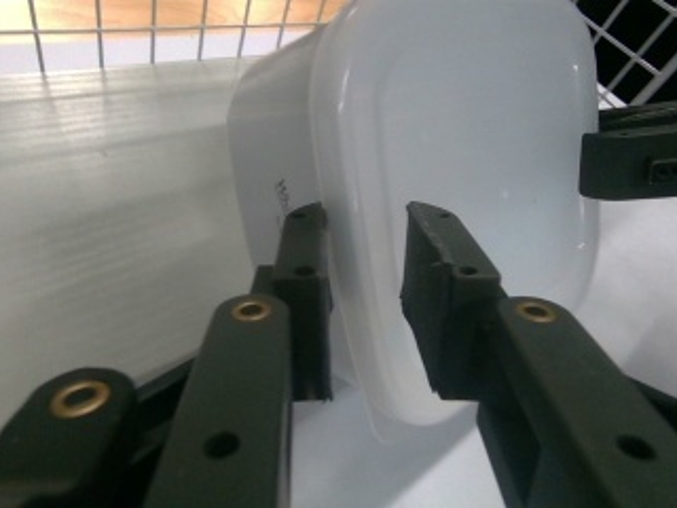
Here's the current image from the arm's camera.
### Please report the distance between the lens and the translucent white plastic container at (460, 159). Give it in inches.
About 5 in.

### please estimate depth for pixel (149, 240)
Give it in inches.
About 7 in.

### How far into the scene is pixel (599, 138), counting from the camera (inches)?
About 6 in.

### Find the depth of pixel (102, 318). Give it in inches.
About 6 in.

### Estimate the camera's range to pixel (595, 155). Give it in inches.
About 6 in.

### I'd like to know the distance between pixel (102, 318) and pixel (225, 119). Give it in inches.
About 5 in.

